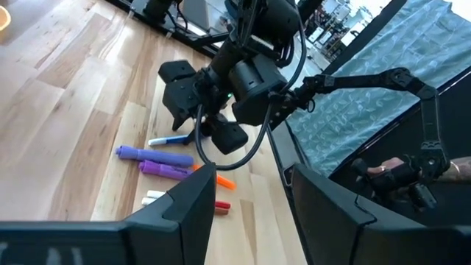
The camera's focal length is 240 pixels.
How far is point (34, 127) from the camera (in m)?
0.30
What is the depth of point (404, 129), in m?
1.90
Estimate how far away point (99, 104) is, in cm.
38.6
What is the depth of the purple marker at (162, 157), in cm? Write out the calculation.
True size ≈ 12.0 cm
Edge pixels: (115, 151), (193, 161)
Size in pixels = √((193 - 115)² + (161 - 151)²) = 79 px
Distance = focal length · true size / size in pixels = 240 · 12.0 / 79 = 36.5 cm
